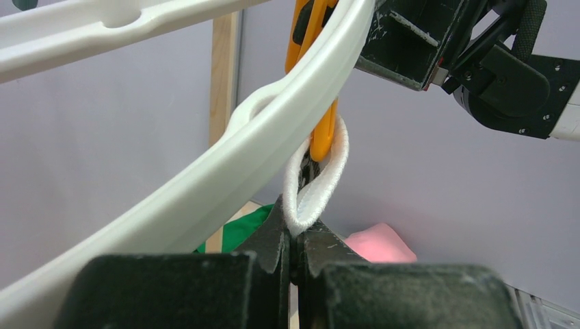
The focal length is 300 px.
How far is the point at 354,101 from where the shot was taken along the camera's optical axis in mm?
671

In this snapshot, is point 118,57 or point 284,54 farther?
point 284,54

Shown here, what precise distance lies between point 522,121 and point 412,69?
0.132 meters

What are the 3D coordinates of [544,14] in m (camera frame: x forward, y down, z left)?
(0.200, -0.102, -0.170)

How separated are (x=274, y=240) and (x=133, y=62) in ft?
1.860

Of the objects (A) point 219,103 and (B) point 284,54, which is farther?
(B) point 284,54

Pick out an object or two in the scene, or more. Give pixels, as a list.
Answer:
- ring (313,203)
- white sock (318,181)
- orange peg (321,131)

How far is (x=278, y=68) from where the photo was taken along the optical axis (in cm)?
72.3

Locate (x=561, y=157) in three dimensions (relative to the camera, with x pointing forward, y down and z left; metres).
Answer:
(0.540, -0.012, -0.494)

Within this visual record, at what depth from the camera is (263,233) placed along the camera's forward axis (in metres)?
0.096

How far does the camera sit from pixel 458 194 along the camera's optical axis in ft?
2.095

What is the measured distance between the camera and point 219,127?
38.6cm

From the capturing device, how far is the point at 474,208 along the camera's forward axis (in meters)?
0.634

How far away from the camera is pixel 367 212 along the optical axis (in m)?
0.747

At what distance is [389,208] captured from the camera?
2.352 ft

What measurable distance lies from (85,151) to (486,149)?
0.749 meters

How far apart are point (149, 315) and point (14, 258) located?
23.97 inches
